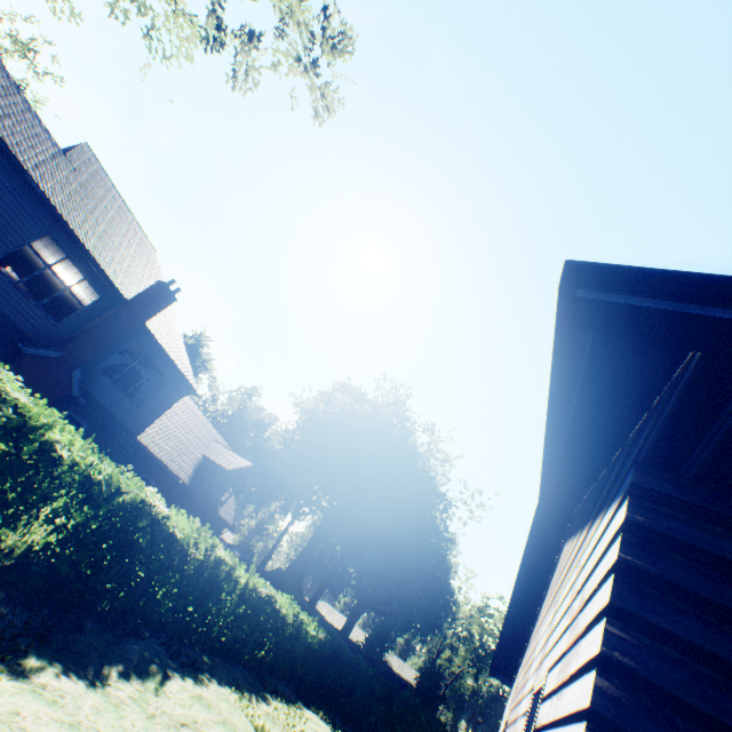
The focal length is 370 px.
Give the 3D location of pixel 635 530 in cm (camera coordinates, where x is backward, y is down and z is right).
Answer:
(-205, 92, 151)

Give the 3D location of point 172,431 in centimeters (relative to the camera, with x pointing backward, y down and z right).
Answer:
(-2105, 378, -1115)

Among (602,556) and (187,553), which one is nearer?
(602,556)

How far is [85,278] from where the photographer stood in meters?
14.4

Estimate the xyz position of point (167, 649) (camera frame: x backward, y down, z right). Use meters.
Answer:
(-8.77, 6.78, -4.75)

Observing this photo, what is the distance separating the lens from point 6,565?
22.9 ft

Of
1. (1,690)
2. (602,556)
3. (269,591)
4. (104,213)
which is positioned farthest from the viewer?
(104,213)

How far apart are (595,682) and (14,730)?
612cm

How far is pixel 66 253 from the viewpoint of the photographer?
13.7 metres

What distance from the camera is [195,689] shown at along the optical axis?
26.2ft

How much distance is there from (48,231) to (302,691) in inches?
833

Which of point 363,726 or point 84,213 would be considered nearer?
point 84,213

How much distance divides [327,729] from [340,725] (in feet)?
9.86

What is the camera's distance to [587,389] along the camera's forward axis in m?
2.54

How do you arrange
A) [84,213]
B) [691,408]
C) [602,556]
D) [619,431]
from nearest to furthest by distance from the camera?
[691,408] → [602,556] → [619,431] → [84,213]

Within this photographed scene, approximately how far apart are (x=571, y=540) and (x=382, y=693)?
19633mm

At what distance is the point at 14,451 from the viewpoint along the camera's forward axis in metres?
5.79

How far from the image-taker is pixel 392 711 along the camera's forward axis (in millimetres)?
18484

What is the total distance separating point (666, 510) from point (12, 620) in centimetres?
901

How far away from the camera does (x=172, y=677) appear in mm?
7703

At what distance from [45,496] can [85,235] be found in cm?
1172

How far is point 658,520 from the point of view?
2.06 metres

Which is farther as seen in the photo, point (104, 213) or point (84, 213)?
point (104, 213)
